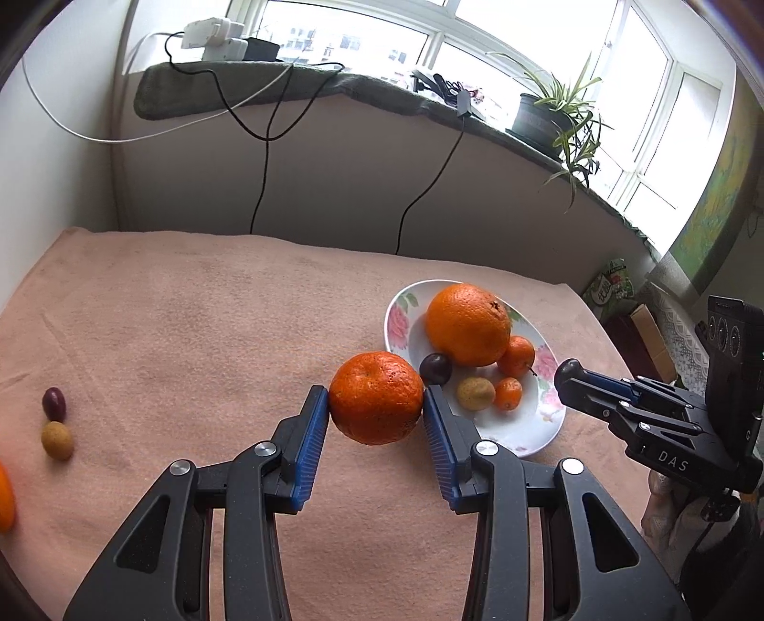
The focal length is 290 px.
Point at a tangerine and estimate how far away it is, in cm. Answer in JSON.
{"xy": [375, 391], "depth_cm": 10.7}
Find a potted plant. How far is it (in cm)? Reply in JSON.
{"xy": [571, 139], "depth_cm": 35.8}
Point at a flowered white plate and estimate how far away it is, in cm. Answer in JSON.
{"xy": [529, 428], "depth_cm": 19.6}
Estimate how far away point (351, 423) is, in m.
0.107
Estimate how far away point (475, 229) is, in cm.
50.1
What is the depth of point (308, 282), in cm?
26.5
